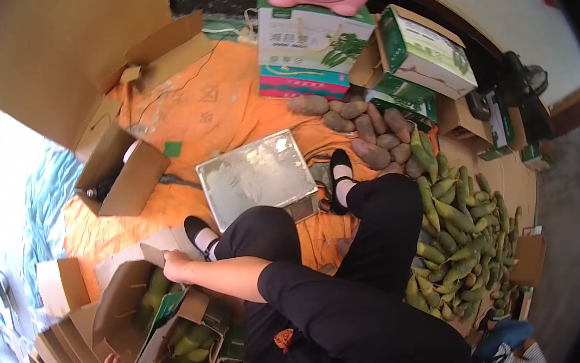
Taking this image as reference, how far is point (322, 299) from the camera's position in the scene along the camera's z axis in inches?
8.56

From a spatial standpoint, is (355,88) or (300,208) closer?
(300,208)

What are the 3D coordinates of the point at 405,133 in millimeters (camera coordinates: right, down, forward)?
(492, -203, 833)

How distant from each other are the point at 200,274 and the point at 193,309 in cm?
23.8

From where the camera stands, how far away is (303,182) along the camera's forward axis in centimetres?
71.1

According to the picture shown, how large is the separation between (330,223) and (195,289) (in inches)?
19.99

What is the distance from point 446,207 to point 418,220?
546 mm

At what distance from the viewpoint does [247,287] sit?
11.32 inches

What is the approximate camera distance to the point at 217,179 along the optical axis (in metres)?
0.67

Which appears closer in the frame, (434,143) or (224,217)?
(224,217)

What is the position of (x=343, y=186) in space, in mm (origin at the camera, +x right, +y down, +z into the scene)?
(181, 17, 737)

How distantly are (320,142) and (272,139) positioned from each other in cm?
22.2

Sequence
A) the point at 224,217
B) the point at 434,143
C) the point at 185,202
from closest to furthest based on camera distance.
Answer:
1. the point at 224,217
2. the point at 185,202
3. the point at 434,143

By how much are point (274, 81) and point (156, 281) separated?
78.9 cm

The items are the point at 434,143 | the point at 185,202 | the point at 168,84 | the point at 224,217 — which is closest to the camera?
the point at 224,217

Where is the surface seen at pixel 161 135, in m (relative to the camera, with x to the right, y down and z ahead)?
(-0.514, -0.190, 0.779)

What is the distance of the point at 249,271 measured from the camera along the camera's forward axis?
0.29 m

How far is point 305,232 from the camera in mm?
782

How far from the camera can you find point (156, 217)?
70.9 centimetres

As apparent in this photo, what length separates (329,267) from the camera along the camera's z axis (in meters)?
0.77

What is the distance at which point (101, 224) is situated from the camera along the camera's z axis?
664 mm

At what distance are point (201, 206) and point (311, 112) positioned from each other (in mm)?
532
